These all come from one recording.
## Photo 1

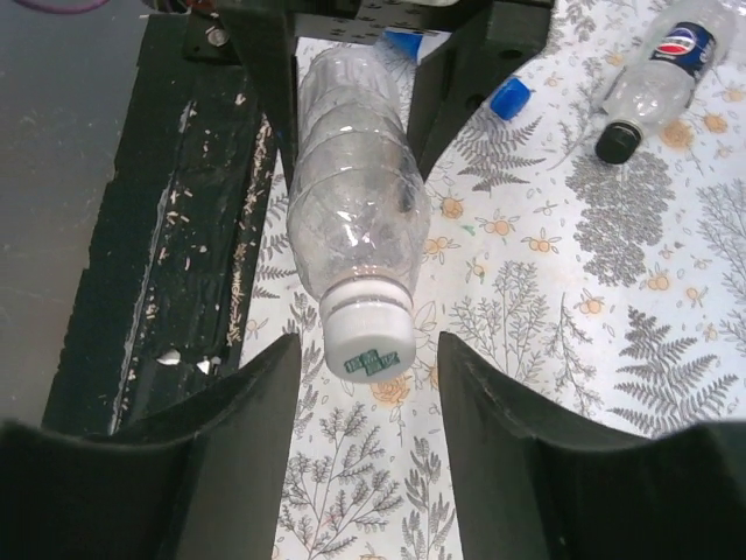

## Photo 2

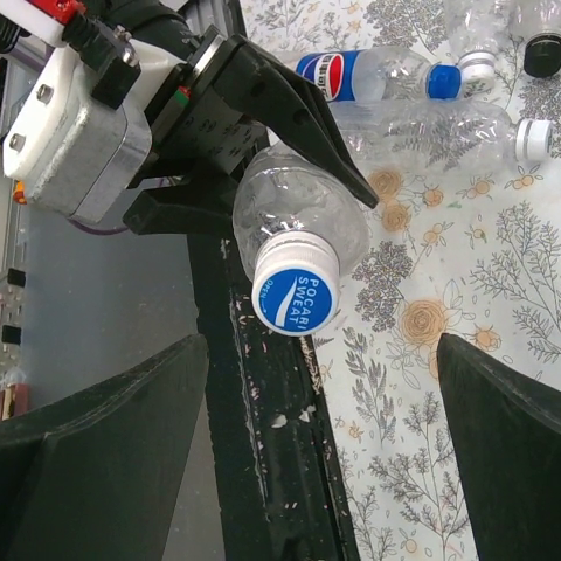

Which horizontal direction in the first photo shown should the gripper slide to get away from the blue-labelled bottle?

Left

